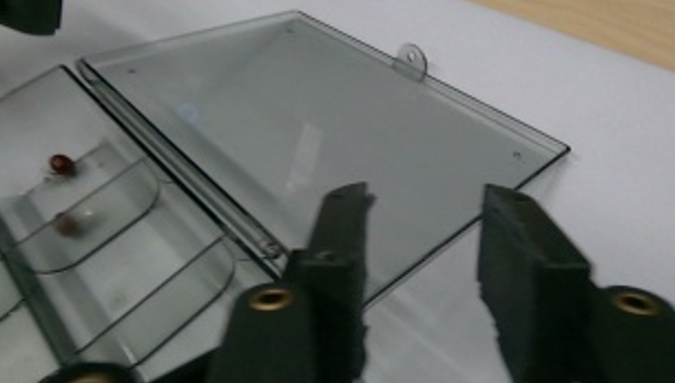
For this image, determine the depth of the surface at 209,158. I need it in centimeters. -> About 23.3 centimeters
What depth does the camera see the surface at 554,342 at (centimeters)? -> About 7.0 centimeters
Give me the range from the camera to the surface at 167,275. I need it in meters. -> About 0.195 meters
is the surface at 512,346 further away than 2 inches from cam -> Yes
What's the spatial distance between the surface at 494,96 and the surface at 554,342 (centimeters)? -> About 17.2 centimeters
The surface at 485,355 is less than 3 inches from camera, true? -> No
